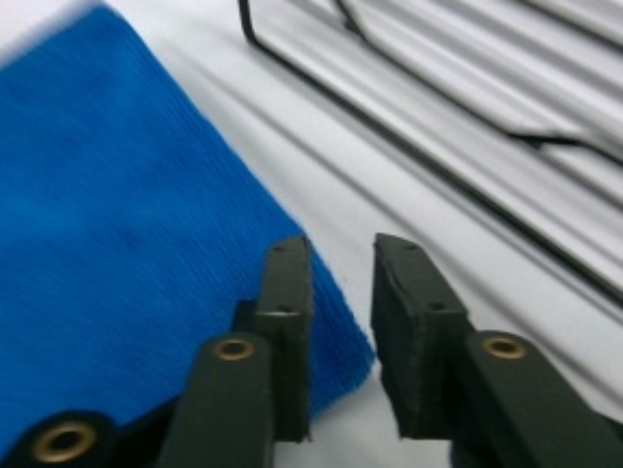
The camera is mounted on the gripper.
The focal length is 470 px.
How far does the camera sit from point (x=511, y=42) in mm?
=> From where the picture was taken, point (x=511, y=42) is about 203 mm away.
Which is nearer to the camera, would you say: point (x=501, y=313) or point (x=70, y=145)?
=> Of point (x=501, y=313) and point (x=70, y=145), the shallower in depth is point (x=501, y=313).
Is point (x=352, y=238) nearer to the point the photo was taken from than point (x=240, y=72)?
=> Yep.
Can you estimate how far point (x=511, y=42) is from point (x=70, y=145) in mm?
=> From point (x=70, y=145) to point (x=511, y=42) it is 183 mm.
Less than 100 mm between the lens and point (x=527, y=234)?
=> Nope.
